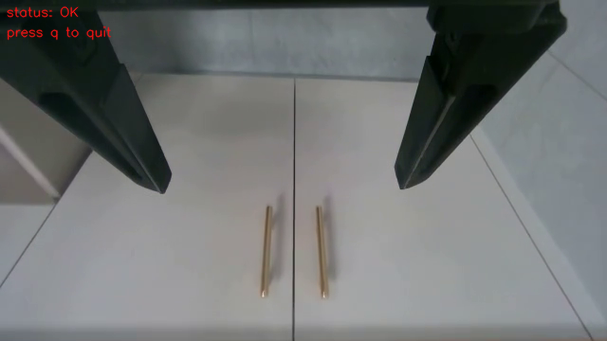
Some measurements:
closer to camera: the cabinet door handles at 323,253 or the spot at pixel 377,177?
cabinet door handles at 323,253

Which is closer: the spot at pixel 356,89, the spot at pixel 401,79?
spot at pixel 356,89

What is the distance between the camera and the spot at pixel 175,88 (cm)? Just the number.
74.4

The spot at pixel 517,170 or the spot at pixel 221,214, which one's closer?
spot at pixel 221,214

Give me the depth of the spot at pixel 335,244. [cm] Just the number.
46.6

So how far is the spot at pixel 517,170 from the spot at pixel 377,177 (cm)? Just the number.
26.7

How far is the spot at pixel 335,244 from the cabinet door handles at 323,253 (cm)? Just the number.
5.3

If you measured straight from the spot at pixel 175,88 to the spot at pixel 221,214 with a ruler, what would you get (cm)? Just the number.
40.5

